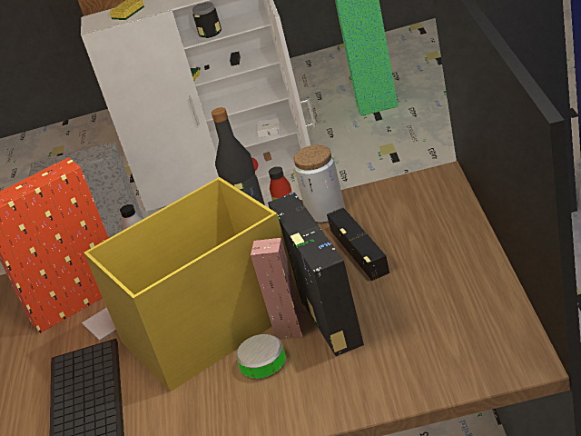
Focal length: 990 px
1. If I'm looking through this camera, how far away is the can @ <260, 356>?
5.7 ft
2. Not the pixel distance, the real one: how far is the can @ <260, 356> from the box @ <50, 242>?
1.6 ft
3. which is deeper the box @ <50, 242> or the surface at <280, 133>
the surface at <280, 133>
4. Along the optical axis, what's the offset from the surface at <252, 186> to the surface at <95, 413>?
-0.9 ft
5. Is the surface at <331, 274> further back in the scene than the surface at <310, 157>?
no
